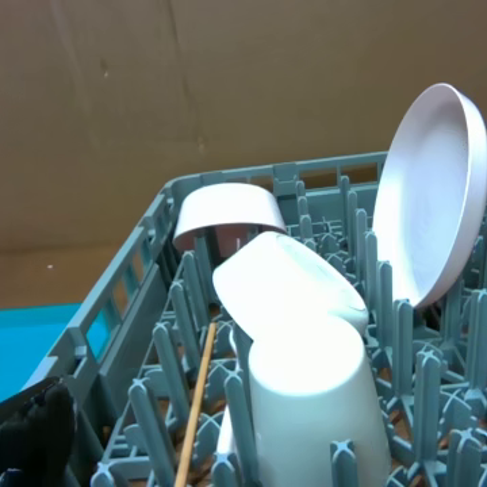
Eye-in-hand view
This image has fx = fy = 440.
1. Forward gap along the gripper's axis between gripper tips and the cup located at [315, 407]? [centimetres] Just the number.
7.4
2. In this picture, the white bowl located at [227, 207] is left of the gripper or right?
left
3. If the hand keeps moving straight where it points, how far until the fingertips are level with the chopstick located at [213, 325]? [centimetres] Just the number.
25.9
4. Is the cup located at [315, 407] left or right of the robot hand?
right
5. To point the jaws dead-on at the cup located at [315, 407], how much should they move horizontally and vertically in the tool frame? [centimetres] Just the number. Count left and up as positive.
-1.5, -7.6
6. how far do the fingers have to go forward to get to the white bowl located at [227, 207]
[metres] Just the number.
0.317
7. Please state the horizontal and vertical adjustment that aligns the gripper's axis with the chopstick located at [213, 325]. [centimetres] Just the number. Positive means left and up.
6.3, -16.4
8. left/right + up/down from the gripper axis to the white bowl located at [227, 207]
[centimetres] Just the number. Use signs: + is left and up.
5.1, -7.1
